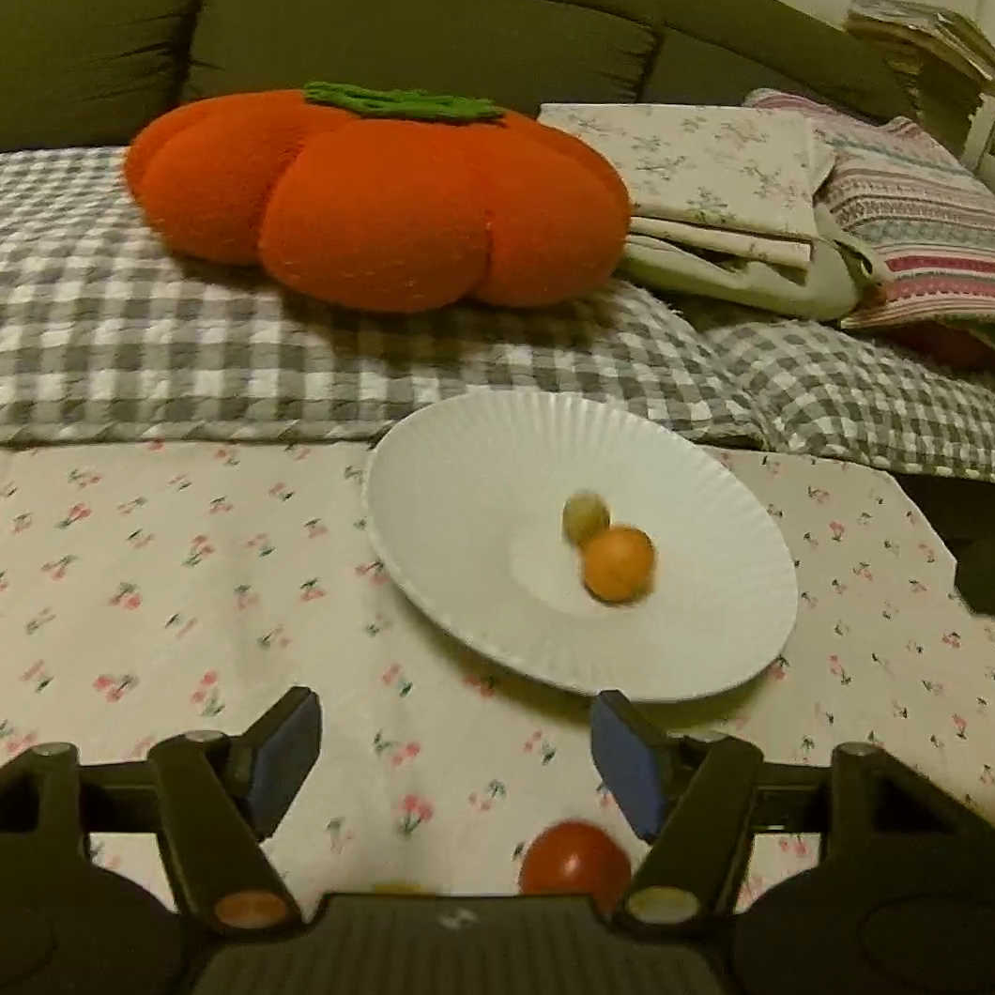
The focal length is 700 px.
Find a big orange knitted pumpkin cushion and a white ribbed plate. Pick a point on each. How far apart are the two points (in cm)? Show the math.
Big orange knitted pumpkin cushion: pixel (395, 202), depth ≈ 34.4 cm
White ribbed plate: pixel (467, 482), depth ≈ 35.8 cm
Offset across the image ≈ 15.6 cm
Depth offset = 35.8 − 34.4 = 1.4 cm
Straight-line distance = √(offset across the image² + depth offset²) = √(15.6² + 1.4²) = 15.7 cm
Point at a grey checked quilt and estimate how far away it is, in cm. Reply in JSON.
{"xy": [40, 321], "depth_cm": 34.0}
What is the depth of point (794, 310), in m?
0.576
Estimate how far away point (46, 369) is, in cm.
33.4
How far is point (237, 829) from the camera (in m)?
0.075
